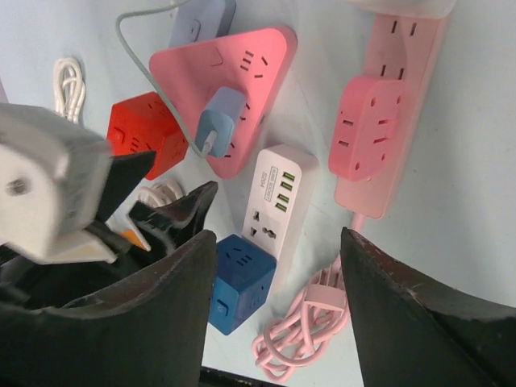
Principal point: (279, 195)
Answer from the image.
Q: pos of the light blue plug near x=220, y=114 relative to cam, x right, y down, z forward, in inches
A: (-1.8, -2.4, 10.3)
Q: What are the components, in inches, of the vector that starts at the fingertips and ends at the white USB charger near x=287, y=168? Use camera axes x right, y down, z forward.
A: (0.3, -1.6, 6.1)
